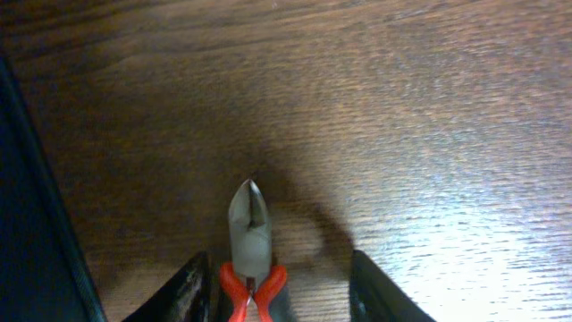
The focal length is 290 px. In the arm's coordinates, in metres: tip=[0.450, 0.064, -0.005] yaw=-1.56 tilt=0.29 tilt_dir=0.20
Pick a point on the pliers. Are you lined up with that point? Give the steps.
Pliers: pixel (253, 280)
Where the gripper would land: (282, 265)
Gap right in the image ≈ -0.010 m
Gap up in the image ≈ -0.004 m
Image right, in the arm's axes = (cos(yaw), sin(yaw)) = (cos(-1.56), sin(-1.56)) = (0.011, -1.000)
Image up, in the arm's axes = (-sin(yaw), cos(yaw)) = (1.000, 0.011)
Move = gap right × image right + gap up × image up = -0.010 × (0.011, -1.000) + (-0.004) × (1.000, 0.011) = (-0.004, 0.010) m
Target = tip + move = (0.450, 0.064) + (-0.004, 0.010) = (0.446, 0.074) m
Distance to move = √((-0.004)² + 0.010²) = 0.011 m
Lined up (within 0.02 m)? 0.011 < 0.02, so yes
